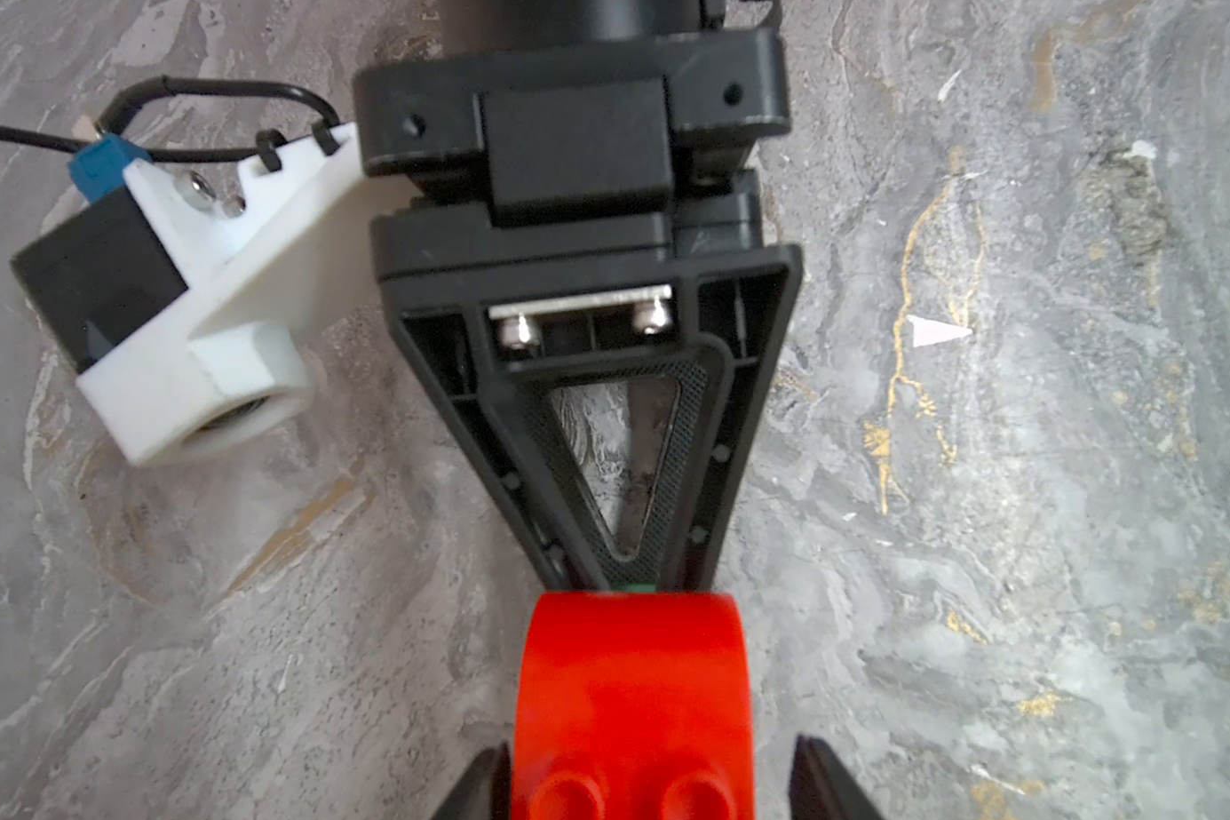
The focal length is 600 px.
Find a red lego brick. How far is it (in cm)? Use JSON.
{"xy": [635, 800], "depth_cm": 7.6}
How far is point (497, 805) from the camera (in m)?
0.08
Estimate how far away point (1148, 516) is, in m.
0.17
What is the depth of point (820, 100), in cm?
20.4
